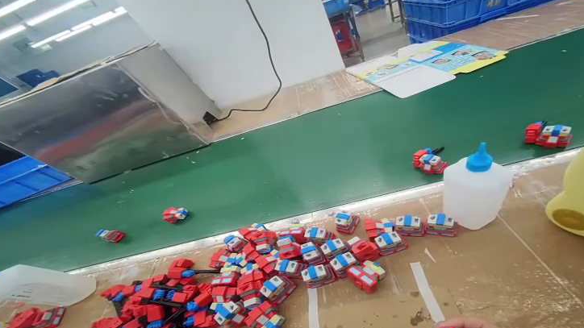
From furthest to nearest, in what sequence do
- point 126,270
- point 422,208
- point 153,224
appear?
point 153,224 → point 126,270 → point 422,208

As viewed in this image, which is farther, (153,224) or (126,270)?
(153,224)

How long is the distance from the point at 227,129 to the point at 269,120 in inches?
9.11

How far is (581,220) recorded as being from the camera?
266 millimetres

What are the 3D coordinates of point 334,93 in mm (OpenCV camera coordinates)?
(173, -356, 1028)

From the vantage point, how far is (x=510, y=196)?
37.0 centimetres

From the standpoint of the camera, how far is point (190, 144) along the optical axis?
1.100m

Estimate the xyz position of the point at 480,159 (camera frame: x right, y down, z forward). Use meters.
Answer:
(0.215, -0.008, 0.262)

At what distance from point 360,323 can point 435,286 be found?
12.9 cm

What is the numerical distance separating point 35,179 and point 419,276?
1.670 m

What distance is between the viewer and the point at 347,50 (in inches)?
143.98

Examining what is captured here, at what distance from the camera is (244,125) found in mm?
1144

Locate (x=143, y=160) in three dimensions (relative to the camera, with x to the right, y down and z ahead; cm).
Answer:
(-60.8, -0.9, 117.9)

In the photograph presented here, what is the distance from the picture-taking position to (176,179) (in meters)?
0.963

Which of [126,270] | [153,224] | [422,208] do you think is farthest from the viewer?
[153,224]

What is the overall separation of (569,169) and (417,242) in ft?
0.780

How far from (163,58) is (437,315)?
1287mm

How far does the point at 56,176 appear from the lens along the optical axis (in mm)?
1373

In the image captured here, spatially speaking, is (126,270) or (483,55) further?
(483,55)

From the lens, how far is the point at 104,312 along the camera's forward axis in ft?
1.767

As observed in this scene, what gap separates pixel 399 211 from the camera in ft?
1.435

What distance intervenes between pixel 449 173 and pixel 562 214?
0.577ft

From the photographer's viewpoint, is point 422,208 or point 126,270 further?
point 126,270
